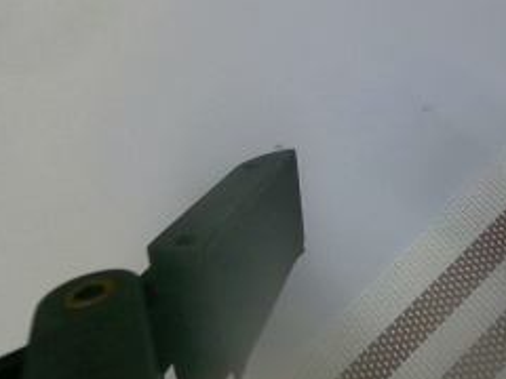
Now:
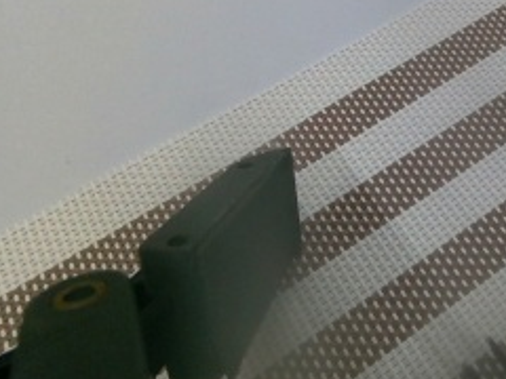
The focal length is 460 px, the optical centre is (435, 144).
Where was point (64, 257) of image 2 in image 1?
out of view
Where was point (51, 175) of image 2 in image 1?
out of view
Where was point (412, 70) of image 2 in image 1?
[361, 365]
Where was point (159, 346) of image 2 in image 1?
on the gripper
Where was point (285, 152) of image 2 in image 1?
on the gripper
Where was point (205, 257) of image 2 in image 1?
on the gripper
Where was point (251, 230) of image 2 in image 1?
on the gripper
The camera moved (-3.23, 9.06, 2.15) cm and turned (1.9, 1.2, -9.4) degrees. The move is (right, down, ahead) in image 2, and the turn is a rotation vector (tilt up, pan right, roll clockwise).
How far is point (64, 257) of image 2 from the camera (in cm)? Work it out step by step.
In image 1: out of view, so can't triangulate
Depth ≈ 10.3 cm
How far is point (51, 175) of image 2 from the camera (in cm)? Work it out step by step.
In image 1: out of view, so can't triangulate
Depth ≈ 11.2 cm
